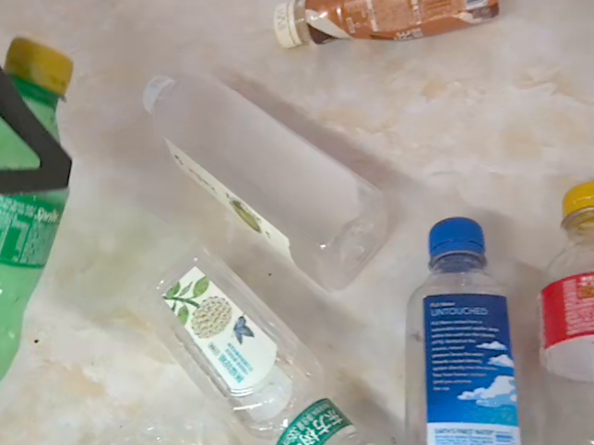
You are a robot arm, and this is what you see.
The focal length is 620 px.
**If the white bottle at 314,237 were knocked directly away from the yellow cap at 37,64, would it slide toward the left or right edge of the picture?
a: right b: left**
a

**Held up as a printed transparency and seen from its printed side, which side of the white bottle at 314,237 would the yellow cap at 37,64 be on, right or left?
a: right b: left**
b

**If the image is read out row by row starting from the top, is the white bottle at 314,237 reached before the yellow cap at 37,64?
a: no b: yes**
a

